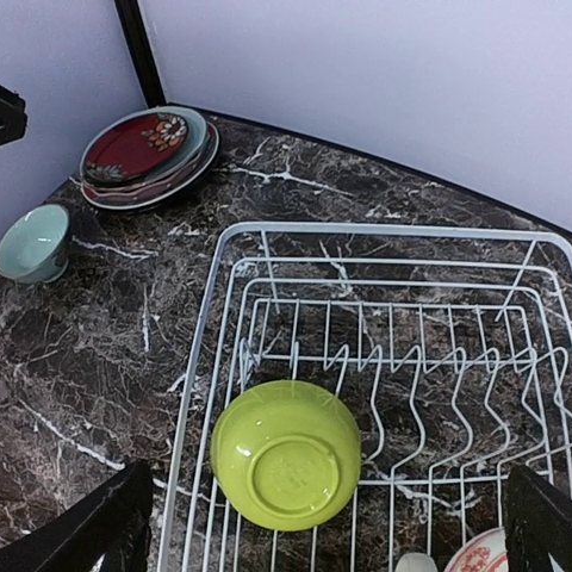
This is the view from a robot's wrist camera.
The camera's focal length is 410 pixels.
If something struck the dish rack at (453, 336) on its right as seen in the photo, would the dish rack at (453, 336) move toward the edge or the middle of the frame?
the middle

In a 1x2 grid whose cells are indexed by decreasing x, which cell contains the dish rack at (453, 336), column 0 or column 1?
column 0

